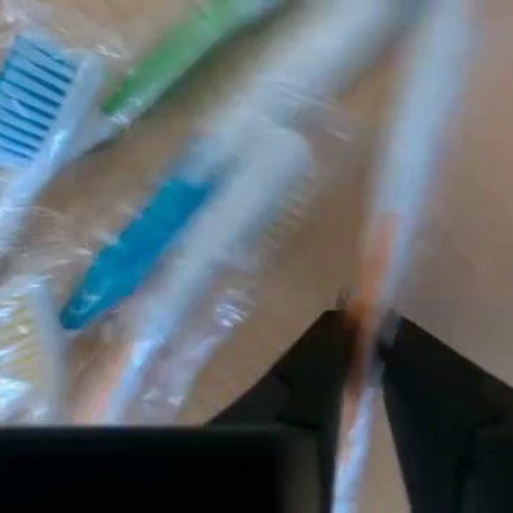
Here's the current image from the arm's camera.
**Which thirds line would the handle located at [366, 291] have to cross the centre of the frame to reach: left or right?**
left

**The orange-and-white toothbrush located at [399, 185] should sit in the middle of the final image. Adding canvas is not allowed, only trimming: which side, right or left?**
left

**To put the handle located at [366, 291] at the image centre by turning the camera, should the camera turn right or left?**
right

